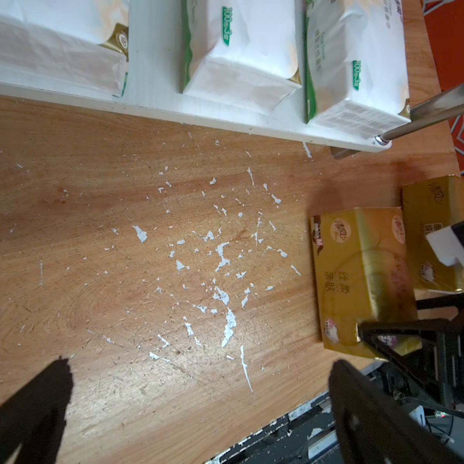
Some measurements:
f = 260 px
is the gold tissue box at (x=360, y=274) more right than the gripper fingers yes
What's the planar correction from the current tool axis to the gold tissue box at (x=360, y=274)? right: 18.1 cm, down: 8.7 cm
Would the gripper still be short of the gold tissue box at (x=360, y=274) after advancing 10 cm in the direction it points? yes
